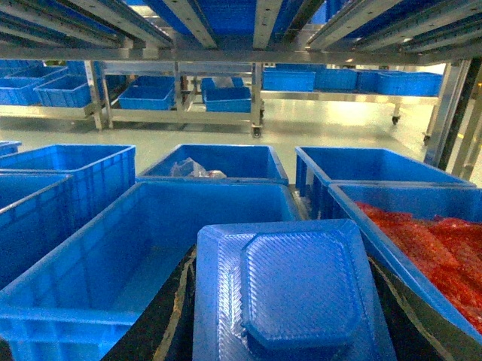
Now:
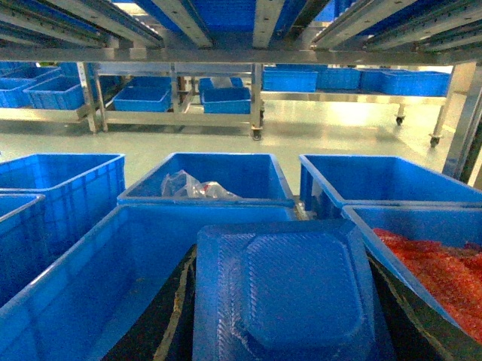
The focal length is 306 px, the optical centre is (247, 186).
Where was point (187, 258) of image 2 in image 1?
on the gripper
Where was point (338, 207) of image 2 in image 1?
[325, 185]
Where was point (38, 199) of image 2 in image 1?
[68, 178]
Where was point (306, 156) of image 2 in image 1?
[302, 148]
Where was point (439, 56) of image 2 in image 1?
[420, 57]
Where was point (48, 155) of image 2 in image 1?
[65, 146]
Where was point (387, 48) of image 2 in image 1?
[373, 49]
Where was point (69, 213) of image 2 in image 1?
[90, 193]
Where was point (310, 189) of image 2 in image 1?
[304, 178]
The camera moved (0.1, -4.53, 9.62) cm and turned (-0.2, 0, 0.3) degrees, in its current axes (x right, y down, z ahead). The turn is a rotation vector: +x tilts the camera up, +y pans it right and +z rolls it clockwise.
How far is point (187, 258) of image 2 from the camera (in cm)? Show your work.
In image 1: it moves with the camera, so can't triangulate
Estimated depth ≈ 7.7 cm
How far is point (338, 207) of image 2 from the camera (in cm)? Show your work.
In image 1: (325, 185)
Lens distortion: small
With the camera's turn undone = (325, 185) rotated by (0.2, 0, -0.3) degrees = (325, 184)
Disparity in y = 184 − 207 = -23 px
Pixels from centre = 184 − 186 = -2 px
Depth = (focal length × move down − pixels from centre × move ahead) ÷ disparity = (306 × (-4.53) − (-2) × 9.62) ÷ (-23) = (-1386.18 − (-19.24)) ÷ (-23) = -1366.94 ÷ (-23) = 59.4 cm
